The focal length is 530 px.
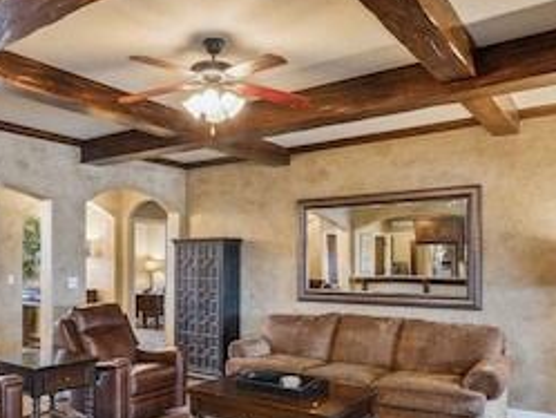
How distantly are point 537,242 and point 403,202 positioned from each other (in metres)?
1.26

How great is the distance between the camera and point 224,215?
6749 millimetres

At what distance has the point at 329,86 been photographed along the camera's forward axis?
13.6 ft

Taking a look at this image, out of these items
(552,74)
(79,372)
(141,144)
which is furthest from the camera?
(141,144)

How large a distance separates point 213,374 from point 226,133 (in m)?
3.12

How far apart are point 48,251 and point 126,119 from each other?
7.03ft

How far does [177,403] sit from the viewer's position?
4.79 meters

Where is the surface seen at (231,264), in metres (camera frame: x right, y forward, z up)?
(-0.61, 6.38, -0.72)

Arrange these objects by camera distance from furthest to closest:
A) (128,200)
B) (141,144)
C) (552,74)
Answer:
(128,200), (141,144), (552,74)

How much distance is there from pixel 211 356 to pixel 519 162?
3912 mm

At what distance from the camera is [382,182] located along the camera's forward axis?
222 inches

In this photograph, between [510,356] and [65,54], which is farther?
[510,356]

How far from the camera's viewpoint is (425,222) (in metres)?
5.35

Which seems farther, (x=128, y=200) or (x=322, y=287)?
(x=128, y=200)

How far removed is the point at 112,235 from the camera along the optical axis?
378 inches

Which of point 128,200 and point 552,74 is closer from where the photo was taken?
point 552,74

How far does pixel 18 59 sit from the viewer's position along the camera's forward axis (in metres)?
3.39

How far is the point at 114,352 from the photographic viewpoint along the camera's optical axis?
4.76 m

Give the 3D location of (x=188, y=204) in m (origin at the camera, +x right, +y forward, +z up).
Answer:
(-1.25, 7.12, 0.01)

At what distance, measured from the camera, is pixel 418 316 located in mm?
5336

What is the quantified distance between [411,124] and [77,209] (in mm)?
3597

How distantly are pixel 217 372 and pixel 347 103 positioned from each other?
146 inches

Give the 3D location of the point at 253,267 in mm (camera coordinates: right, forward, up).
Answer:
(-336, 6396, -749)
